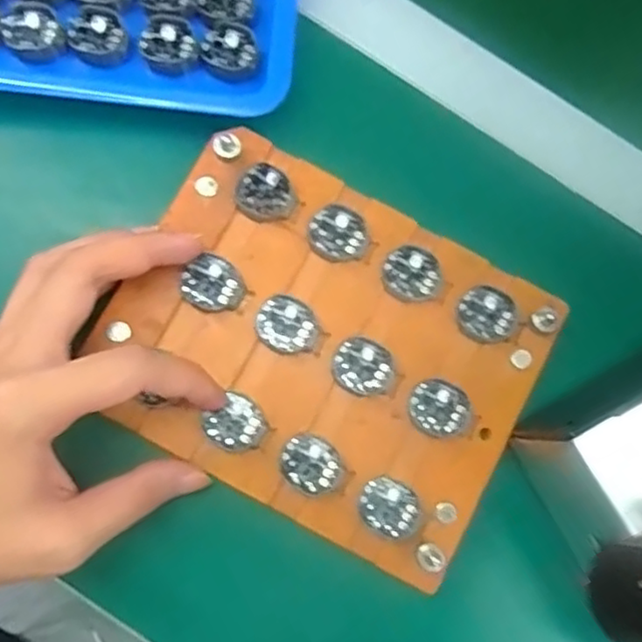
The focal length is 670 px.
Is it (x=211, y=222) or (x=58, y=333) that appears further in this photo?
(x=211, y=222)

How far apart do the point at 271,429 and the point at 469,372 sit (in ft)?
0.31

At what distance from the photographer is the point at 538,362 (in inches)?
12.33

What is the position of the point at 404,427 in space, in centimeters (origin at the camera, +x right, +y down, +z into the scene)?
(3.8, 4.8, 30.5)

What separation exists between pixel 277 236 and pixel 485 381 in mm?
118

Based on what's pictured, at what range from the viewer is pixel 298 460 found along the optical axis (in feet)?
0.97

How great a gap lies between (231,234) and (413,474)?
138 mm

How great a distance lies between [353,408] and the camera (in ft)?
1.00

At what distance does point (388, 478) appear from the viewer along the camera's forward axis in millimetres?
299

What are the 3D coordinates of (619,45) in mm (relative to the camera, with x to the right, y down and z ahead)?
(230, -212, 516)

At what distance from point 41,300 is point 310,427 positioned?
125 millimetres

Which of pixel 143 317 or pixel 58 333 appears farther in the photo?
pixel 143 317

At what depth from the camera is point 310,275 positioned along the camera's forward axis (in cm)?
31.4

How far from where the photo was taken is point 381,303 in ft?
1.03

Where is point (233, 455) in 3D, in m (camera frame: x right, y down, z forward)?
(-0.038, 0.059, 0.296)

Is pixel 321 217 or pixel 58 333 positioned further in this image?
pixel 321 217

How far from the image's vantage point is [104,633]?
380 mm

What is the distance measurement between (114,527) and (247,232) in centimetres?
14.2

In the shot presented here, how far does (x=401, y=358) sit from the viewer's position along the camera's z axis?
0.31m

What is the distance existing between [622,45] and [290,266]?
369mm

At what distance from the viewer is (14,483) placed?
0.24 metres
